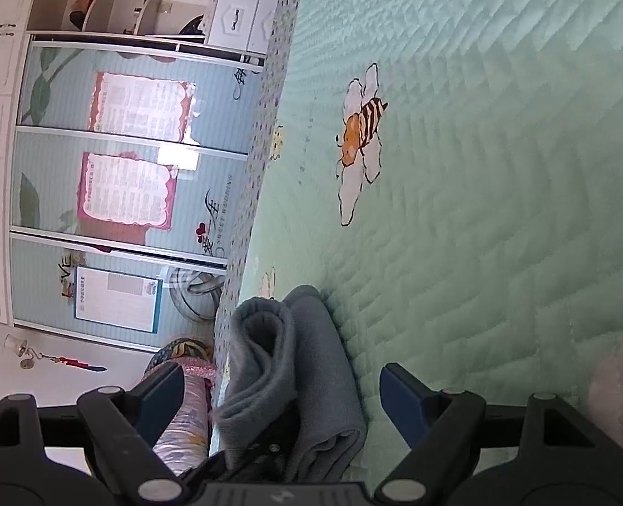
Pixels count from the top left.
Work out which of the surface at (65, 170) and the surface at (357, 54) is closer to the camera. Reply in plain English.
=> In this photo, of the surface at (65, 170) and the surface at (357, 54), the one closer to the camera is the surface at (357, 54).
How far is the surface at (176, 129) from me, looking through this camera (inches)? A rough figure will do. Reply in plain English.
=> The photo places the surface at (176, 129) at a depth of 88 inches.
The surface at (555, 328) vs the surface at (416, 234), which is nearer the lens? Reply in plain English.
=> For the surface at (555, 328) versus the surface at (416, 234), closer to the camera is the surface at (555, 328).
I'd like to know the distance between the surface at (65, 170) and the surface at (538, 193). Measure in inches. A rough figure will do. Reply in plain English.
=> The distance of the surface at (65, 170) from the surface at (538, 193) is about 103 inches.
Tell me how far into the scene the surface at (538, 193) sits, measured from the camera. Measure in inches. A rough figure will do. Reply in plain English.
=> Along the camera's viewing axis, the surface at (538, 193) is 5 inches out.
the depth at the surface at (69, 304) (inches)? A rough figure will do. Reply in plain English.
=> The photo places the surface at (69, 304) at a depth of 96 inches.
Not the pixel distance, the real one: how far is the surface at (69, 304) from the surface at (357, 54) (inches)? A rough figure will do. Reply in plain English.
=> The direct distance between the surface at (69, 304) and the surface at (357, 54) works out to 107 inches.
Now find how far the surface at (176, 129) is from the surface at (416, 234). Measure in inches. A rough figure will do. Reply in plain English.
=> Measured point to point, the surface at (416, 234) and the surface at (176, 129) are 91 inches apart.
